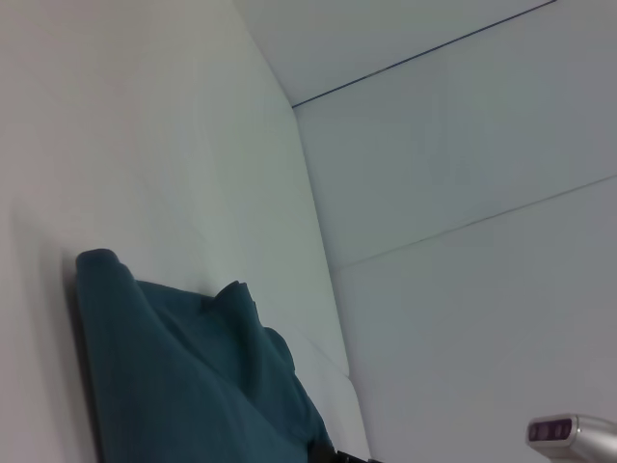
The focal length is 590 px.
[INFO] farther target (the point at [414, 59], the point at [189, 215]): The point at [414, 59]
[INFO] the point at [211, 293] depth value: 48.5 centimetres
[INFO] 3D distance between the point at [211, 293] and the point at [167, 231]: 7.0 centimetres
